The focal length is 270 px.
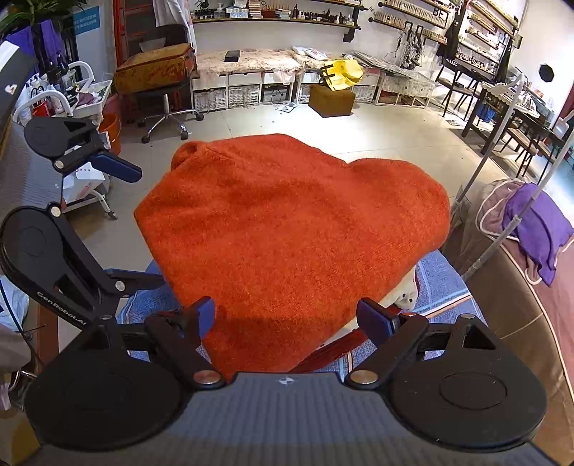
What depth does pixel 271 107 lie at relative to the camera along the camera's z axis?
2060 mm

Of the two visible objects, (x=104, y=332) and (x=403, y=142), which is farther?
(x=403, y=142)

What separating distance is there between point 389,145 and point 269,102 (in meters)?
1.076

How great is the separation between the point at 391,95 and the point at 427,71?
2.720 feet

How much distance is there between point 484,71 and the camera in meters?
2.539

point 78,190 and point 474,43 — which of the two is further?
point 474,43

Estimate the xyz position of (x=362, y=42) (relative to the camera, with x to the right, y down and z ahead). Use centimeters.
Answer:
(69.4, -192.4, 205.2)

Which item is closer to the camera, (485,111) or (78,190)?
(78,190)

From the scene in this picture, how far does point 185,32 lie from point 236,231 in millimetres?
1606

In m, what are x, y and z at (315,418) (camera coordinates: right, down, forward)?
(0.005, 0.036, 0.044)

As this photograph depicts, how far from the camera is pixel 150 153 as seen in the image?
4.874 feet

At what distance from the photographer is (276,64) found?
172.8cm

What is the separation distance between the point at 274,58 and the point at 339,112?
2.372 feet

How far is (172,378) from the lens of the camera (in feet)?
0.172

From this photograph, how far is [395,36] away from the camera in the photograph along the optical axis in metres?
2.054

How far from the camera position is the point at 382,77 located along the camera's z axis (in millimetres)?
2173

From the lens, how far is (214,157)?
7.10 inches

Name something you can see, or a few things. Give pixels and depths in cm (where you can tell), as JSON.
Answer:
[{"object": "sweater", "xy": [287, 222], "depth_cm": 17.7}, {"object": "blue cloth", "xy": [441, 283], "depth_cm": 40.5}, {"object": "white trolley", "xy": [83, 90]}, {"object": "tiled floor", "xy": [395, 136], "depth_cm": 203.5}, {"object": "yellow bag", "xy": [341, 75], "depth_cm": 185.8}, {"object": "wheeled chair", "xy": [166, 104], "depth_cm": 154.1}]
